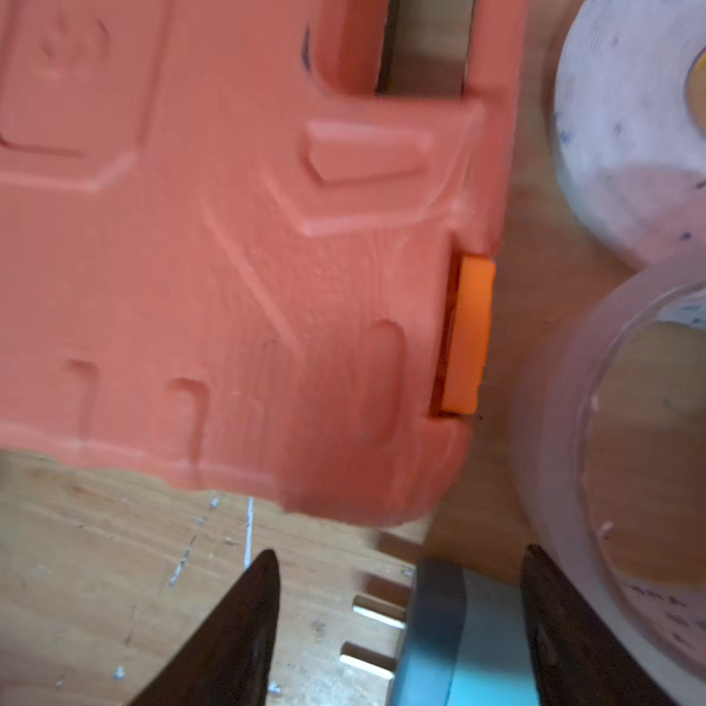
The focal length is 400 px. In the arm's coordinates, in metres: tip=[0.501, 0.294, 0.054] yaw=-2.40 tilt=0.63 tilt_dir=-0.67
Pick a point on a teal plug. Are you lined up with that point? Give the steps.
Teal plug: at (436, 641)
Going straight down, the gripper lands at: (417, 527)
Error right in the image ≈ 0.007 m
Error up in the image ≈ -0.019 m
Image right, in the arm's axes = (cos(yaw), sin(yaw)) = (cos(-2.40), sin(-2.40)) = (-0.737, -0.675)
Image up, in the arm's axes = (-sin(yaw), cos(yaw)) = (0.675, -0.737)
Move = error right × image right + error up × image up = 0.007 × (-0.737, -0.675) + (-0.019) × (0.675, -0.737) = (-0.018, 0.009) m
Goal = tip + move = (0.501, 0.294) + (-0.018, 0.009) = (0.483, 0.303) m
Distance to move = √((-0.018)² + 0.009²) = 0.02012 m
Lined up (within 0.02 m)? 0.02012 ≥ 0.02, so no
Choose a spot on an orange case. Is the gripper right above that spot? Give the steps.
Orange case: at (156, 245)
Going straight down, the gripper lands at: (417, 527)
Error right in the image ≈ -0.054 m
Error up in the image ≈ 0.070 m
Image right, in the arm's axes = (cos(yaw), sin(yaw)) = (cos(-2.40), sin(-2.40)) = (-0.737, -0.675)
Image up, in the arm's axes = (-sin(yaw), cos(yaw)) = (0.675, -0.737)
Move = error right × image right + error up × image up = -0.054 × (-0.737, -0.675) + 0.070 × (0.675, -0.737) = (0.087, -0.015) m
Goal = tip + move = (0.501, 0.294) + (0.087, -0.015) = (0.588, 0.279) m
Distance to move = √(0.087² + (-0.015)²) = 0.088 m
Lined up (within 0.02 m)? 0.088 ≥ 0.02, so no
